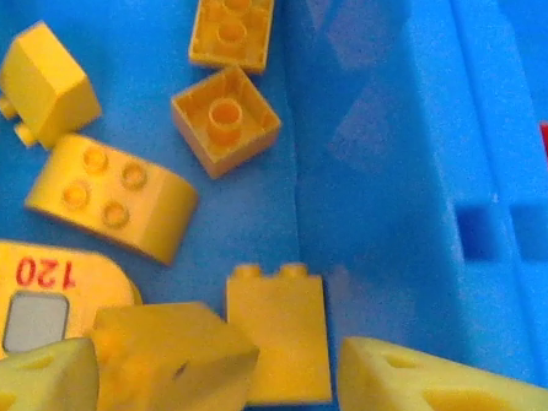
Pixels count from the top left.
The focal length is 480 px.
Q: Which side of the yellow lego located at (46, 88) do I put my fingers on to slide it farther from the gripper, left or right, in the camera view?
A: Right.
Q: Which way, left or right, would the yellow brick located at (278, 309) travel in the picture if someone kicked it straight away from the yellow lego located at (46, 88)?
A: Right.
